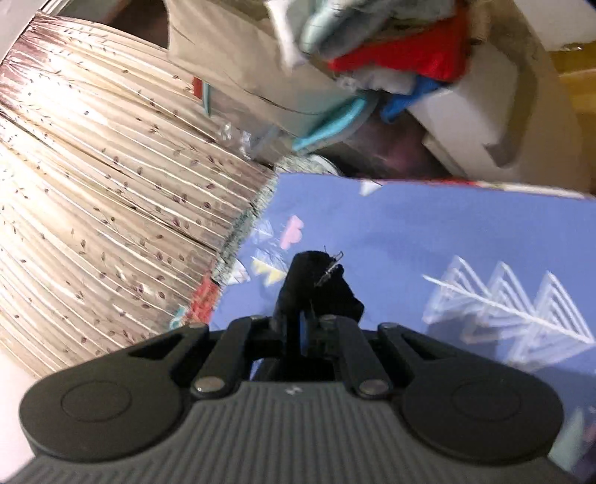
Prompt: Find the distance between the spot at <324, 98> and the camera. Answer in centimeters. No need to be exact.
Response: 46 cm

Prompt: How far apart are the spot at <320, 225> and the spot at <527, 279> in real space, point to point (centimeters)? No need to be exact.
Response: 44 cm

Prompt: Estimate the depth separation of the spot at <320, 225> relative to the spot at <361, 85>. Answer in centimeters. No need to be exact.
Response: 22 cm

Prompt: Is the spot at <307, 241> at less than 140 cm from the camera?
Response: Yep

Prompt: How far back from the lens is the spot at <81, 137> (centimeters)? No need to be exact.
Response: 111 cm

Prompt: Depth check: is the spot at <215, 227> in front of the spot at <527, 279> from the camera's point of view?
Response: Nope

